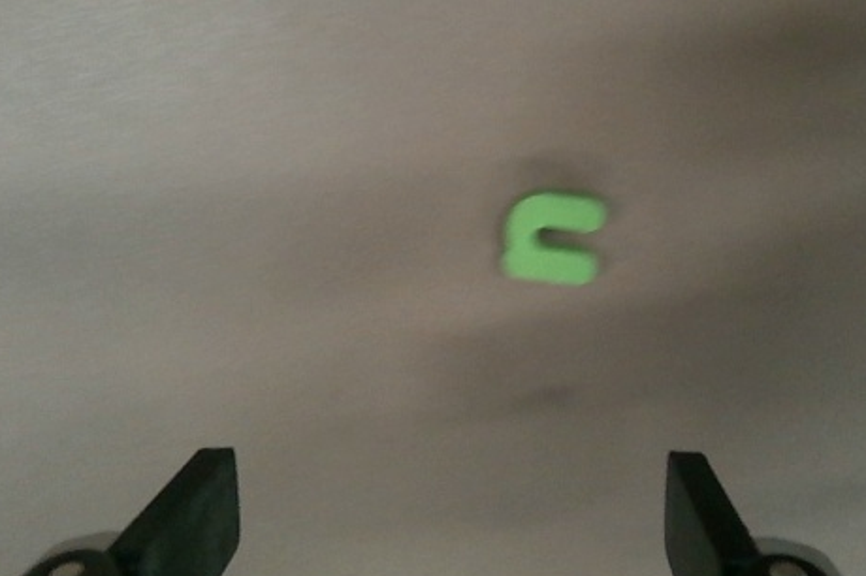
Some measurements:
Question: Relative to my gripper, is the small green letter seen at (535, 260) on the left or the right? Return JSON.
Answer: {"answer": "right"}

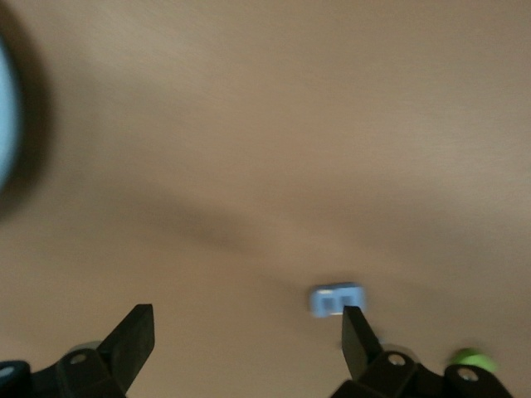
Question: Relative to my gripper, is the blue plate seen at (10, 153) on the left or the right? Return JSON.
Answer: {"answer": "left"}

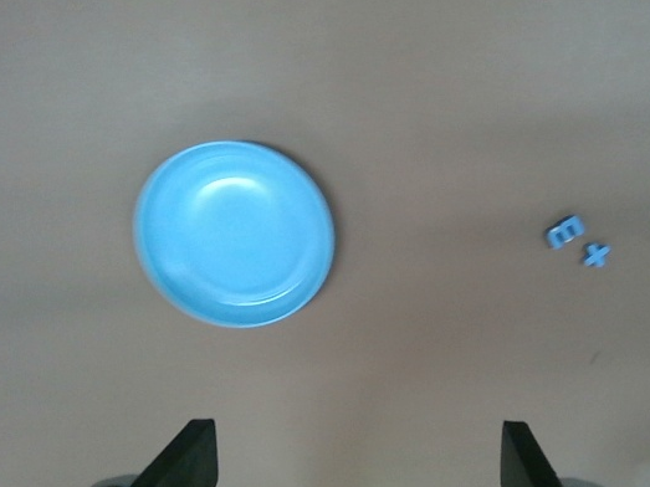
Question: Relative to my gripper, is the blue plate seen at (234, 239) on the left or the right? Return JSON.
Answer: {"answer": "left"}

